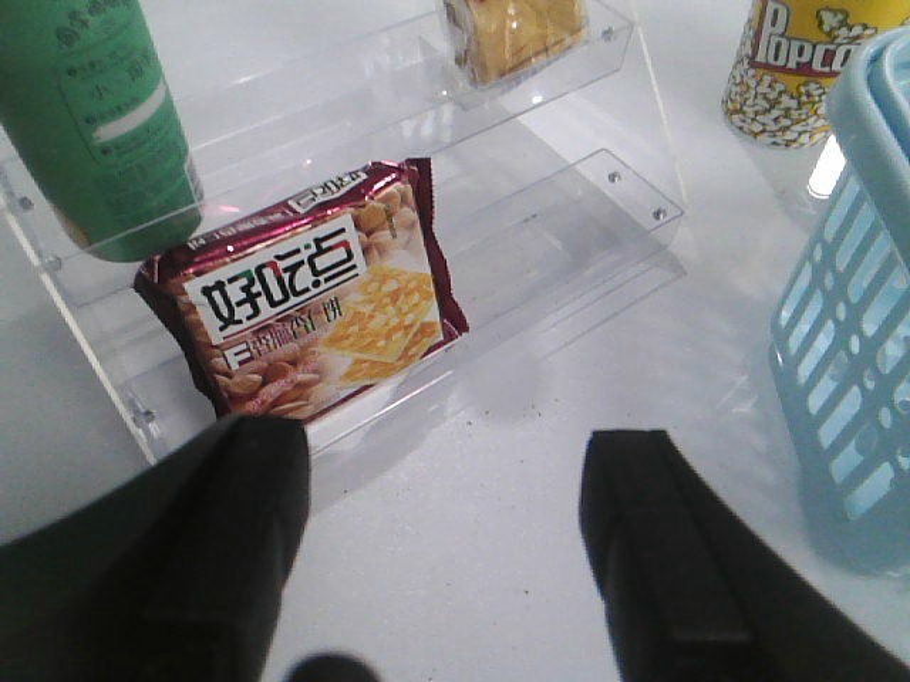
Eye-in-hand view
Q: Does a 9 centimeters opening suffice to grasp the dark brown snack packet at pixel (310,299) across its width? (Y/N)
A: N
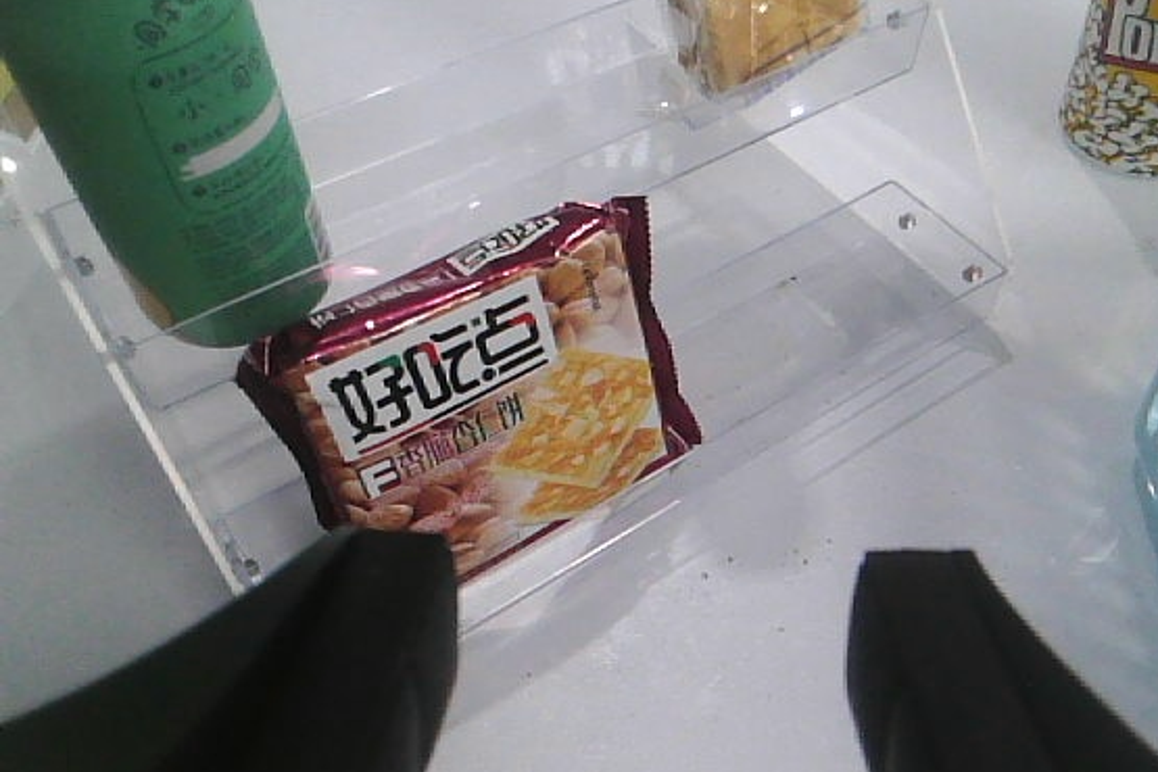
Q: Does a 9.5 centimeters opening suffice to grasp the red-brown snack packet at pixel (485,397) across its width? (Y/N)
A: N
